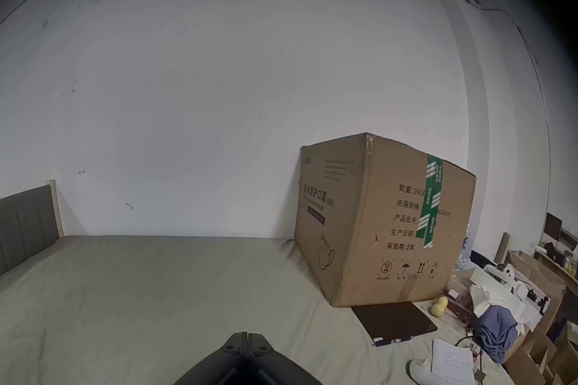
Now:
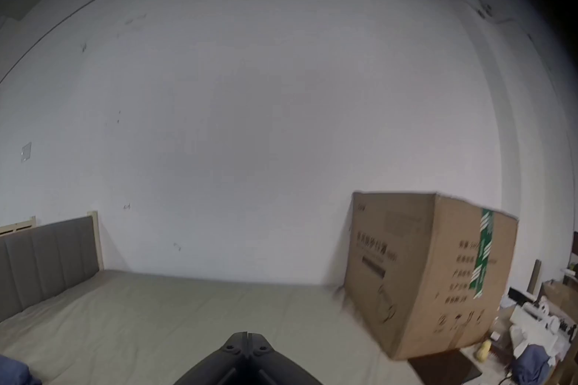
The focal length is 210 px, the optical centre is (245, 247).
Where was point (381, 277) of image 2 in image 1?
[322, 224]
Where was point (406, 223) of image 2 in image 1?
[341, 166]
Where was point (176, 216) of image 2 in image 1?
[127, 176]
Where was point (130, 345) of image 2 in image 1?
[79, 296]
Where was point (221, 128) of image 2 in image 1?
[170, 88]
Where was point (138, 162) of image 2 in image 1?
[92, 128]
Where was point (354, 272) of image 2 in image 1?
[302, 223]
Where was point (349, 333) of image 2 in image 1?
[291, 279]
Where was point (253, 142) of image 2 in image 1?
[200, 100]
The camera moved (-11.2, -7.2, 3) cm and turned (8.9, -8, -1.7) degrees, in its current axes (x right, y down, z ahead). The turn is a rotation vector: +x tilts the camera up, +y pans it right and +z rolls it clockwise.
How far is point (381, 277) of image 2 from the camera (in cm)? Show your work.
In image 1: (322, 224)
Lens distortion: too large to triangulate
Depth by eye ~ 65.0 cm
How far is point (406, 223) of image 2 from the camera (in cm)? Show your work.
In image 1: (341, 166)
Lens distortion: too large to triangulate
Depth by eye ~ 50.7 cm
